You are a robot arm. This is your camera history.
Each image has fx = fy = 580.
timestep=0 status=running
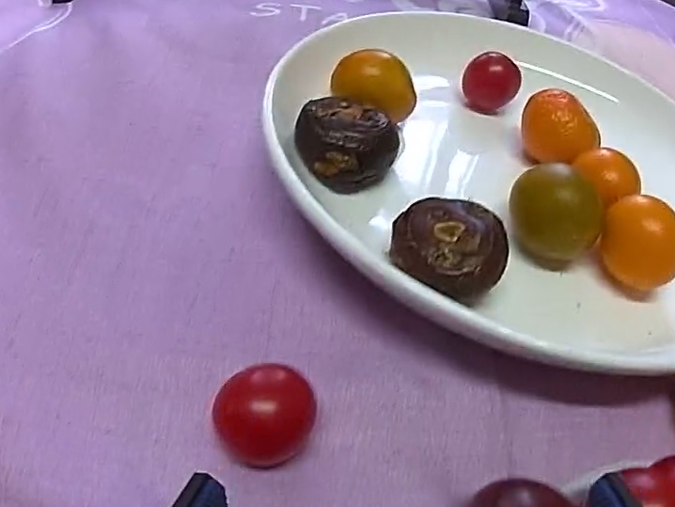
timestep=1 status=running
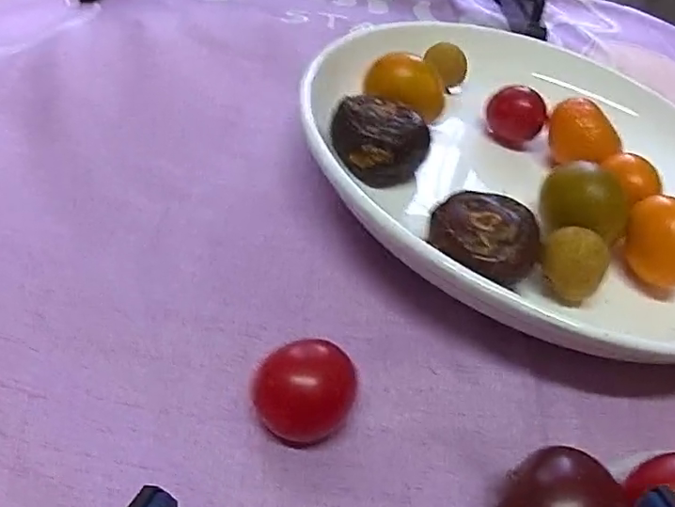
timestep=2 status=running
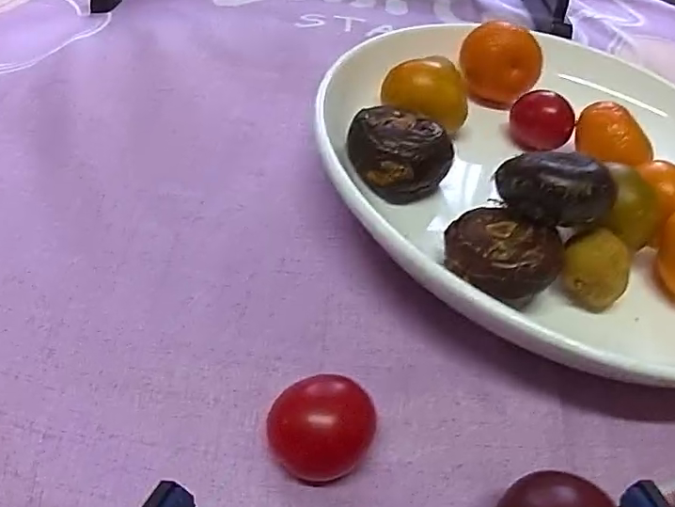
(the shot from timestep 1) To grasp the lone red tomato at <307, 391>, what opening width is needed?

31 millimeters.

